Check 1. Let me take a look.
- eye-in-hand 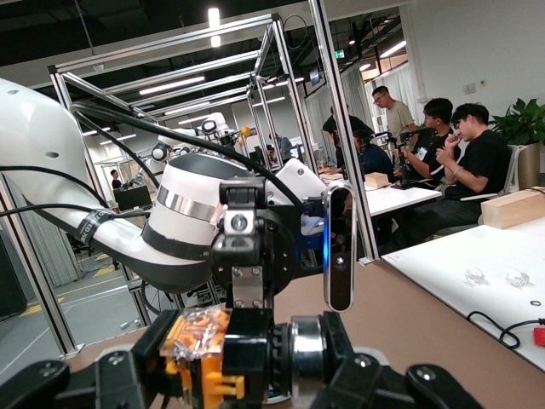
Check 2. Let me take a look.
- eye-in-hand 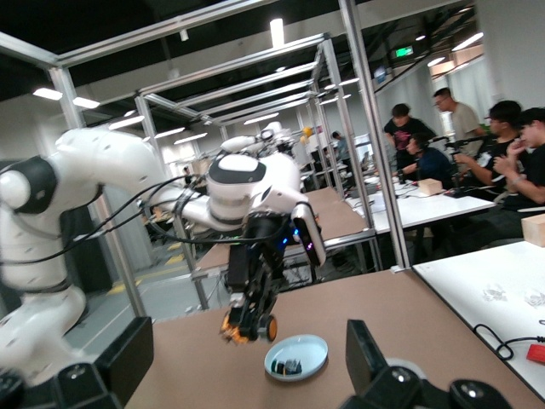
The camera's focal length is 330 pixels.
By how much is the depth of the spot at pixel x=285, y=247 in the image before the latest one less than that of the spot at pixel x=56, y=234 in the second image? 406mm.
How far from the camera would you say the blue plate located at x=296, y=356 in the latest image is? About 939mm.
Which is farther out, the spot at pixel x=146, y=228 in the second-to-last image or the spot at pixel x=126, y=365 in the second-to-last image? The spot at pixel x=146, y=228 in the second-to-last image.
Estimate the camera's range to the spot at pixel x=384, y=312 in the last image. About 1065mm.
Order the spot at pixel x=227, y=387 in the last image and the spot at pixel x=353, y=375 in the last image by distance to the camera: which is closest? The spot at pixel x=353, y=375 in the last image.
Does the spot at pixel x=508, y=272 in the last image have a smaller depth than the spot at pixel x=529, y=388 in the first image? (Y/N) N.
